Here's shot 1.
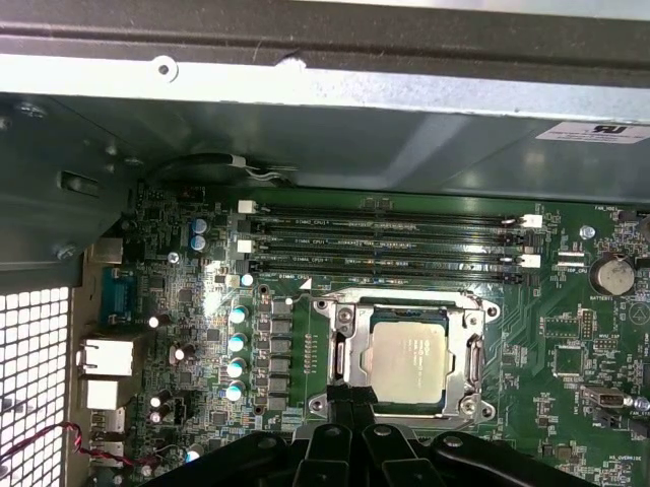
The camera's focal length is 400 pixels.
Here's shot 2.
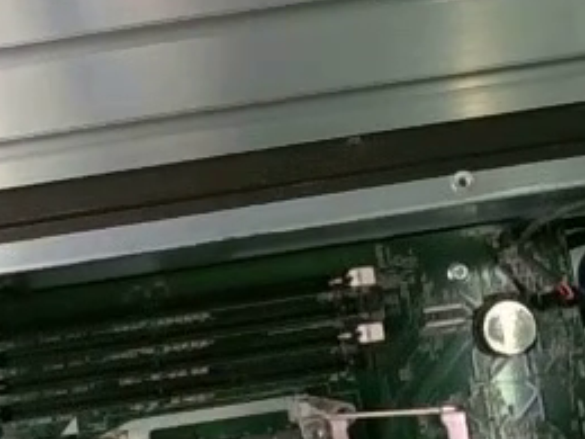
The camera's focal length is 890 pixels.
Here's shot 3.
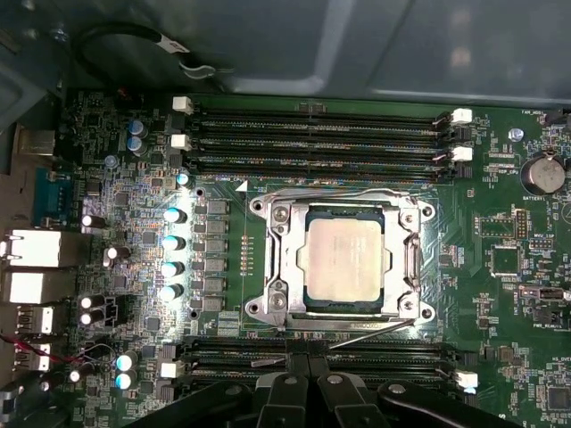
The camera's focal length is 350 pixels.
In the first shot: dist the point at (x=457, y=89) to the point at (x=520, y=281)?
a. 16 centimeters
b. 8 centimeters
a. 16 centimeters

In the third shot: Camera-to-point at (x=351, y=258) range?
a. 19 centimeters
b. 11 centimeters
a. 19 centimeters

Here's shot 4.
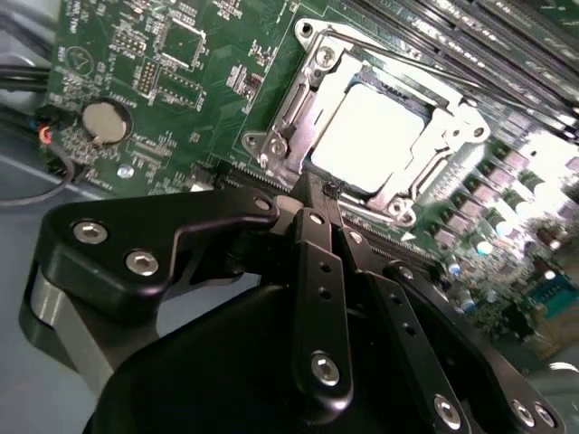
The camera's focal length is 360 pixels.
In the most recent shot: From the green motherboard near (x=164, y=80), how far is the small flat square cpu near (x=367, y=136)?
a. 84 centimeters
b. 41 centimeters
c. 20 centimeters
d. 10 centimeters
d. 10 centimeters

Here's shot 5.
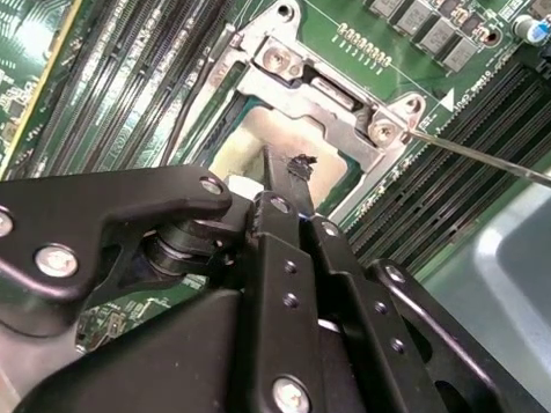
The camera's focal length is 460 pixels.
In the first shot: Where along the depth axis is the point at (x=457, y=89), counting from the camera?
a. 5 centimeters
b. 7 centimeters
b. 7 centimeters

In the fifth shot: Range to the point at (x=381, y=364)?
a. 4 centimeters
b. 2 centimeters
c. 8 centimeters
c. 8 centimeters

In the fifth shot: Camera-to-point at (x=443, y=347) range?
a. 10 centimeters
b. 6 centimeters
a. 10 centimeters

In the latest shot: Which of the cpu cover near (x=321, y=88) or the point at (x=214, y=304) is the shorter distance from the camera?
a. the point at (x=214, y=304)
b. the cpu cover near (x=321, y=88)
a. the point at (x=214, y=304)

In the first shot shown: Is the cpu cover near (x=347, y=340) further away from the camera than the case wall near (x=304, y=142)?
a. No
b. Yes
b. Yes

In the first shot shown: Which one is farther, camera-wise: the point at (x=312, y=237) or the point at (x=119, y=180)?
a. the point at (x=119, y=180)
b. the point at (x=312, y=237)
b. the point at (x=312, y=237)

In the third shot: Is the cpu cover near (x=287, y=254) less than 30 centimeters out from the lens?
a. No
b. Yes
b. Yes

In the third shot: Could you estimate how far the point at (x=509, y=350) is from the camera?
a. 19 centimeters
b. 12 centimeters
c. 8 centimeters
a. 19 centimeters

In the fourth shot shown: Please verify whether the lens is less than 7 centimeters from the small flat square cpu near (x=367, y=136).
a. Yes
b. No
b. No

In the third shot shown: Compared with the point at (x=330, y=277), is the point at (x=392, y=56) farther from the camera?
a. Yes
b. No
b. No

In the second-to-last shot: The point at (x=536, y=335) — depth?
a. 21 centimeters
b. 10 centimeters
a. 21 centimeters

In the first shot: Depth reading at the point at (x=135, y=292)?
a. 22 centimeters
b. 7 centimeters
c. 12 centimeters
a. 22 centimeters

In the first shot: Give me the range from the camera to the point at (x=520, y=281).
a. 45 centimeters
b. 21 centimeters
b. 21 centimeters

